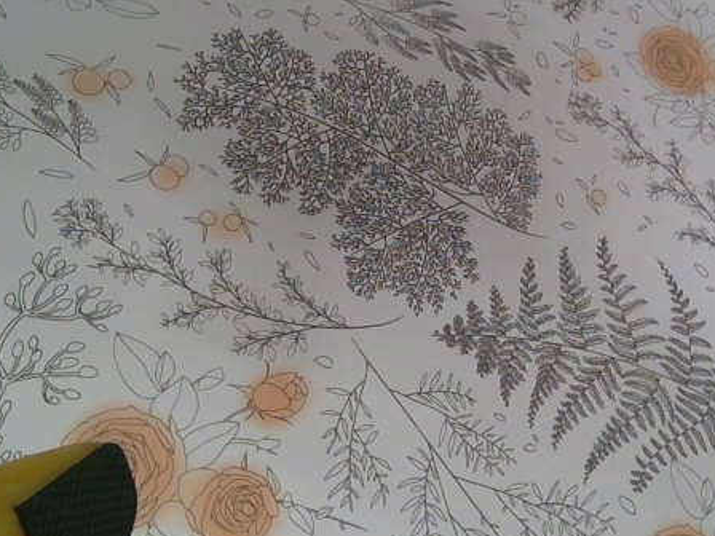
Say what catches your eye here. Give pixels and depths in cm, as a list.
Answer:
- floral counter (383,177): 25.6 cm

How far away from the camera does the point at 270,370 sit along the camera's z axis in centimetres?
23.2

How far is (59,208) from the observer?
234mm

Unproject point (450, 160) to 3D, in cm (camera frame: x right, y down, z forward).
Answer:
(4.0, -4.6, 26.3)

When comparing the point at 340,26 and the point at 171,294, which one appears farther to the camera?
the point at 340,26

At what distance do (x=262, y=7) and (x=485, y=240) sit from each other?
13.7 cm

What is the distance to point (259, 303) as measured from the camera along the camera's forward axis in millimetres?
237

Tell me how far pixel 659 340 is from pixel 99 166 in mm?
238

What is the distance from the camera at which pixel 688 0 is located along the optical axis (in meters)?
0.306

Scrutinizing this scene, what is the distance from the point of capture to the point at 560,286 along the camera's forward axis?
258 mm

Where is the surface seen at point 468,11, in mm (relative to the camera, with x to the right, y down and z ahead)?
(52, -120, 282)

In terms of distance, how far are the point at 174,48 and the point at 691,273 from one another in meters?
0.244

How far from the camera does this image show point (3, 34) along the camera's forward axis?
0.245 m

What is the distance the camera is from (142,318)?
230 mm

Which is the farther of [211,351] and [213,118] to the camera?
[213,118]

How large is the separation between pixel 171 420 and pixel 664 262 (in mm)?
214

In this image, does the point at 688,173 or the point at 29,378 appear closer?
the point at 29,378

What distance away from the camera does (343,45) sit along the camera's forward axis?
267 millimetres
